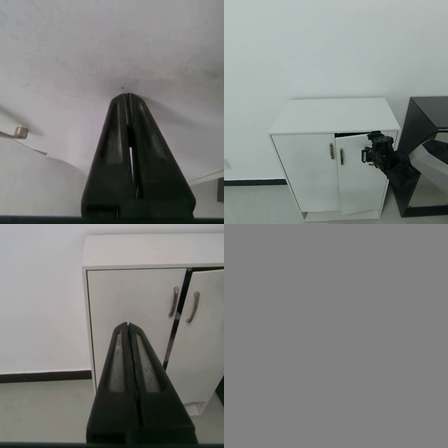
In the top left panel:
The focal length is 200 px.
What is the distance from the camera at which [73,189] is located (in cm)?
85.0

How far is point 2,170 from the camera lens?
93.4 cm

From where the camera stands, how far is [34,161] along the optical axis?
0.92 m

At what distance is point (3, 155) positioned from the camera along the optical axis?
961mm

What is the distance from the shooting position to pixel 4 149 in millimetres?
971

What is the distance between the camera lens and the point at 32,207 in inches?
33.67

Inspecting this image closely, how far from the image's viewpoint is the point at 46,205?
0.85 meters
